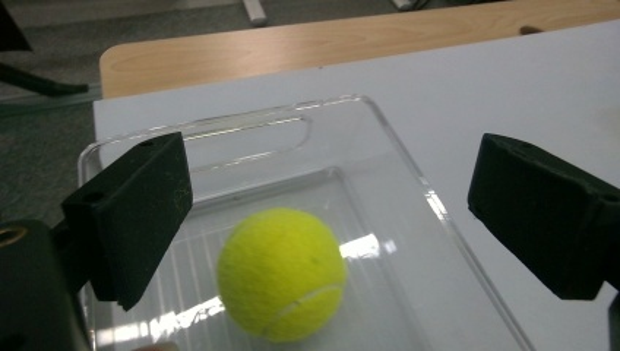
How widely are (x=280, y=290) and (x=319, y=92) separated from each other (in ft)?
0.67

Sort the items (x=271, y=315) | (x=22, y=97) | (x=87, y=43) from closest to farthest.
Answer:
(x=271, y=315)
(x=22, y=97)
(x=87, y=43)

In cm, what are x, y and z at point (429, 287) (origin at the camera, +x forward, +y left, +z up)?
(21.0, -7.9, -7.4)

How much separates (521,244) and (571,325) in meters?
0.20

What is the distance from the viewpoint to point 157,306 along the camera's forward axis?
7.03 inches

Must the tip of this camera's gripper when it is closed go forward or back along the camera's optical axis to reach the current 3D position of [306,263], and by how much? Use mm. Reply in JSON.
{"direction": "forward", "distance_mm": 34}

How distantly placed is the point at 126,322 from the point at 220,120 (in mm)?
121

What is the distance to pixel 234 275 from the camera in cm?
14.5

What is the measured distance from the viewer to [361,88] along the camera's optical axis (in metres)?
0.31

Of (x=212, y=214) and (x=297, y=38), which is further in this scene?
(x=297, y=38)

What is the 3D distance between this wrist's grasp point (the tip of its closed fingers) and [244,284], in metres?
0.07

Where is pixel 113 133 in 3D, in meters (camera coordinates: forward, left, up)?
(0.243, 0.151, 0.032)

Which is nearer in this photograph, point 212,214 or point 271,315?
point 271,315

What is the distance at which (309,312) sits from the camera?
142 mm

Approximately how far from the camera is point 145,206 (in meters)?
0.07

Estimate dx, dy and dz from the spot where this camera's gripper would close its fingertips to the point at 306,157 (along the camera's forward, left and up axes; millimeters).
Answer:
(141, 7, 10)

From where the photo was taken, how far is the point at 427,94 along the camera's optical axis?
0.32m

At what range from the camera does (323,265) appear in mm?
146

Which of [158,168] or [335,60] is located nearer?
[158,168]

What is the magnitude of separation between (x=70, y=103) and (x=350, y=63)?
3.744ft

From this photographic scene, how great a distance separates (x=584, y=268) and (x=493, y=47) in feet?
1.30

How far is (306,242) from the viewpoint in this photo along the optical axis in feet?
0.48

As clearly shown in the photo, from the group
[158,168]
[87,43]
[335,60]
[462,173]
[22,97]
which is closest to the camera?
[158,168]

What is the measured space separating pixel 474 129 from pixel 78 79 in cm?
133.8

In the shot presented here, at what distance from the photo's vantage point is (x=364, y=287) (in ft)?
0.67

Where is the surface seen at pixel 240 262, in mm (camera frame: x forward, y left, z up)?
(144, 31, -40)

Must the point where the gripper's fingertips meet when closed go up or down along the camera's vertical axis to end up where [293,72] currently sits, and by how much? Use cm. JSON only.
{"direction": "up", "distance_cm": 9.5}
